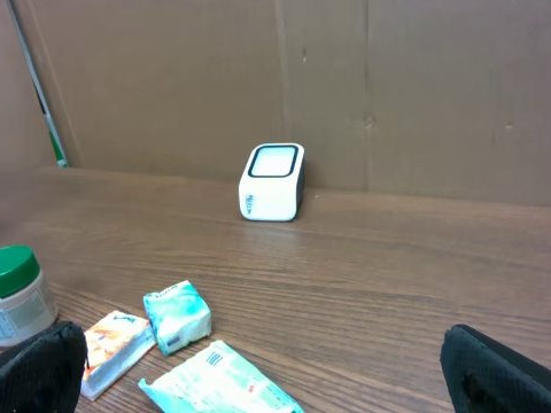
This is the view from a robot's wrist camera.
Forward gap along the approach axis between gripper tips and the green-lidded container @ <0, 279>?
0.212 meters
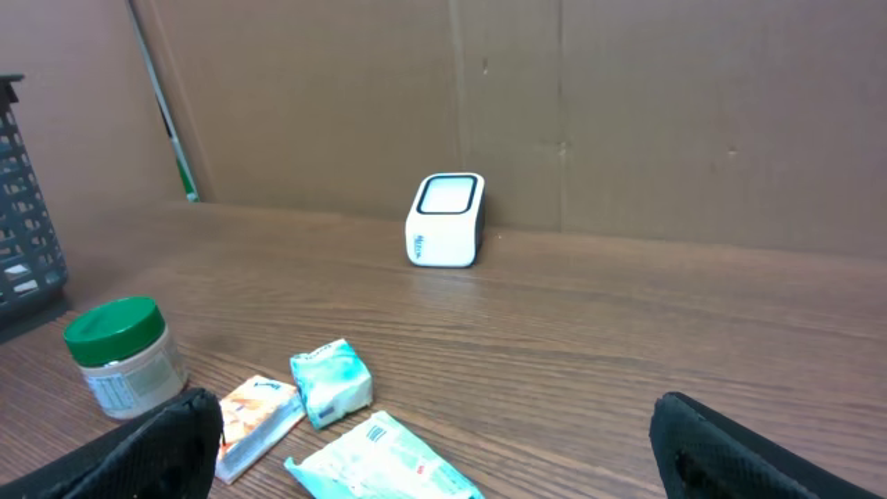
Forward gap along the approach axis between gripper tips and the green-lidded container @ <118, 338>?
0.211 meters
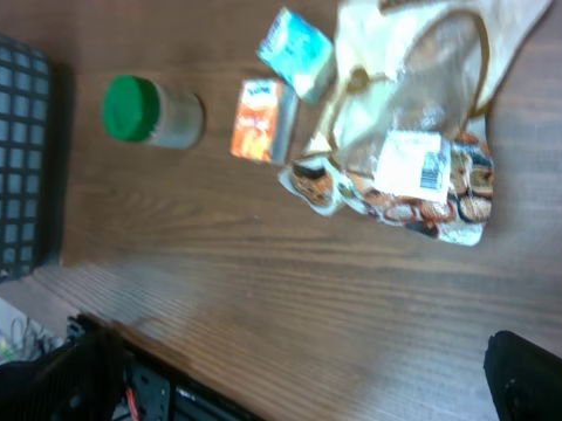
Forward gap along the approach axis between gripper tips and the green-lidded container @ <152, 116>?
0.306 meters
